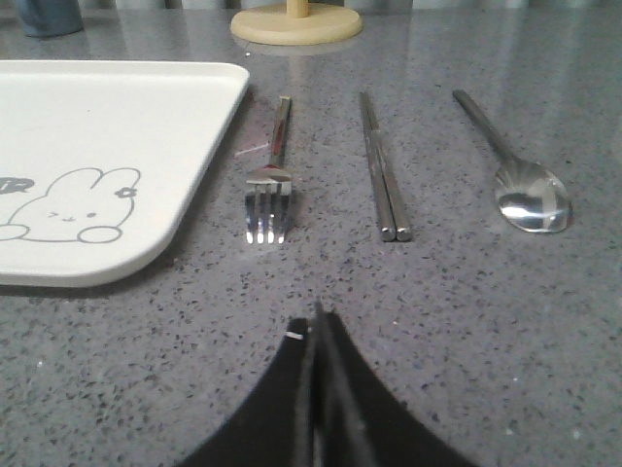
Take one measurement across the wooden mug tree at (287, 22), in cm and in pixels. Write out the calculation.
Actual size ≈ 14.4 cm
Edges: (231, 22), (362, 22)
Size in the image = 362 − 231 = 131 px
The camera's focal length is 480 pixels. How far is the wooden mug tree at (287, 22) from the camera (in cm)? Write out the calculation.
Distance = focal length × actual size / size in the image = 480 × 14.4 / 131 = 52.8 cm
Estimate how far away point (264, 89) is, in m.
0.392
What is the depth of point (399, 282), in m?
0.201
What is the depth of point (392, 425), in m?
0.070
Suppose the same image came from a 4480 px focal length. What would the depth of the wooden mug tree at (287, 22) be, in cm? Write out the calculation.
Distance = focal length × actual size / size in the image = 4480 × 14.4 / 131 = 492.5 cm
